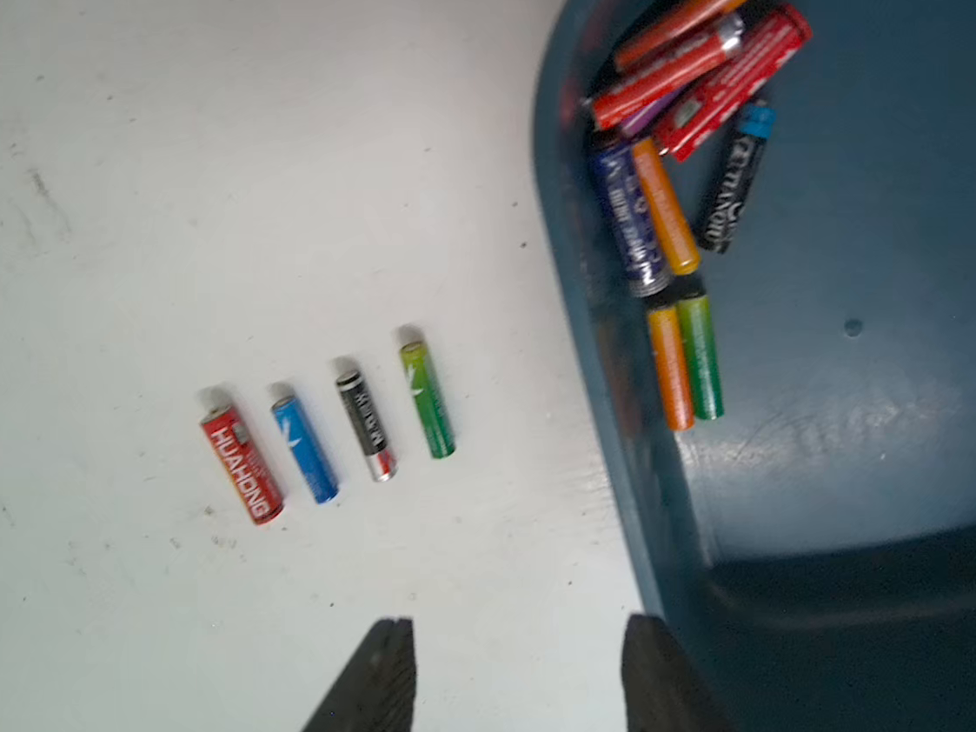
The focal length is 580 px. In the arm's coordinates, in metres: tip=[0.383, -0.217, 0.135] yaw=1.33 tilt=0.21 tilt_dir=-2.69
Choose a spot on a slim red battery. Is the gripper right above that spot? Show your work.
Slim red battery: pixel (227, 428)
Going straight down, the gripper lands at: (571, 355)
Offset right in the picture ~ -0.135 m
Offset up in the picture ~ -0.033 m
Picture right, in the arm's axes = (cos(yaw), sin(yaw)) = (cos(1.33), sin(1.33)) = (0.238, 0.971)
Picture up, in the arm's axes = (-sin(yaw), cos(yaw)) = (-0.971, 0.238)
Move = offset right * picture right + offset up * picture up = -0.135 * (0.238, 0.971) + (-0.033) * (-0.971, 0.238) = (0.000, -0.139) m
Target = tip + move = (0.383, -0.217) + (0.000, -0.139) = (0.383, -0.356) m
Distance to move = sqrt(0.000**2 + (-0.139)**2) = 0.139 m
Lined up (within 0.02 m)? 0.139 >= 0.02, so no
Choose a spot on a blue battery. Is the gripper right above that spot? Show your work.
Blue battery: pixel (290, 414)
Going straight down, the gripper lands at: (571, 355)
Offset right in the picture ~ -0.110 m
Offset up in the picture ~ -0.027 m
Picture right, in the arm's axes = (cos(yaw), sin(yaw)) = (cos(1.33), sin(1.33)) = (0.238, 0.971)
Picture up, in the arm's axes = (-sin(yaw), cos(yaw)) = (-0.971, 0.238)
Move = offset right * picture right + offset up * picture up = -0.110 * (0.238, 0.971) + (-0.027) * (-0.971, 0.238) = (0.000, -0.113) m
Target = tip + move = (0.383, -0.217) + (0.000, -0.113) = (0.383, -0.330) m
Distance to move = sqrt(0.000**2 + (-0.113)**2) = 0.113 m
Lined up (within 0.02 m)? 0.113 >= 0.02, so no
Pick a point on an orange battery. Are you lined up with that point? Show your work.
Orange battery: pixel (673, 229)
Going straight down, the gripper lands at: (571, 355)
Offset right in the picture ~ 0.032 m
Offset up in the picture ~ 0.046 m
Picture right, in the arm's axes = (cos(yaw), sin(yaw)) = (cos(1.33), sin(1.33)) = (0.238, 0.971)
Picture up, in the arm's axes = (-sin(yaw), cos(yaw)) = (-0.971, 0.238)
Move = offset right * picture right + offset up * picture up = 0.032 * (0.238, 0.971) + 0.046 * (-0.971, 0.238) = (-0.037, 0.042) m
Target = tip + move = (0.383, -0.217) + (-0.037, 0.042) = (0.346, -0.175) m
Distance to move = sqrt((-0.037)**2 + 0.042**2) = 0.056 m
Lined up (within 0.02 m)? 0.056 >= 0.02, so no
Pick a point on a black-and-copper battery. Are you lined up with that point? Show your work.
Black-and-copper battery: pixel (354, 389)
Going straight down, the gripper lands at: (571, 355)
Offset right in the picture ~ -0.081 m
Offset up in the picture ~ -0.015 m
Picture right, in the arm's axes = (cos(yaw), sin(yaw)) = (cos(1.33), sin(1.33)) = (0.238, 0.971)
Picture up, in the arm's axes = (-sin(yaw), cos(yaw)) = (-0.971, 0.238)
Move = offset right * picture right + offset up * picture up = -0.081 * (0.238, 0.971) + (-0.015) * (-0.971, 0.238) = (-0.005, -0.082) m
Target = tip + move = (0.383, -0.217) + (-0.005, -0.082) = (0.378, -0.299) m
Distance to move = sqrt((-0.005)**2 + (-0.082)**2) = 0.082 m
Lined up (within 0.02 m)? 0.082 >= 0.02, so no
